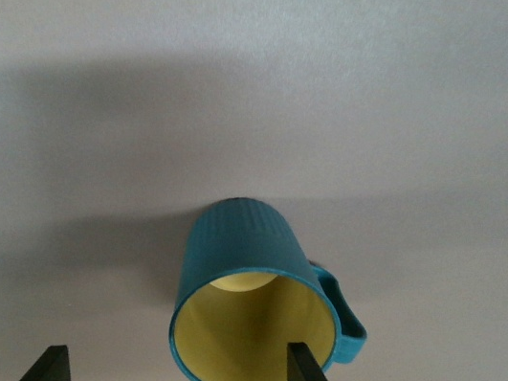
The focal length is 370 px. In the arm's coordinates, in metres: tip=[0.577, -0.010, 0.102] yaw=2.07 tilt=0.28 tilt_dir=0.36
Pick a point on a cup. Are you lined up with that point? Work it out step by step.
Cup: pixel (254, 309)
Where the gripper would land: (183, 320)
Error right in the image: about 0.044 m
Error up in the image: about -0.045 m, ignoring height (the point only appears above the landing spot because of the viewpoint)
Image right, in the arm's axes = (cos(yaw), sin(yaw)) = (cos(2.07), sin(2.07)) = (-0.479, 0.878)
Image up, in the arm's axes = (-sin(yaw), cos(yaw)) = (-0.878, -0.479)
Move = error right * image right + error up * image up = 0.044 * (-0.479, 0.878) + (-0.045) * (-0.878, -0.479) = (0.018, 0.060) m
Goal = tip + move = (0.577, -0.010) + (0.018, 0.060) = (0.595, 0.050) m
Distance to move = sqrt(0.018^2 + 0.060^2) = 0.063 m
Lined up (within 0.02 m)? 0.063 >= 0.02, so no
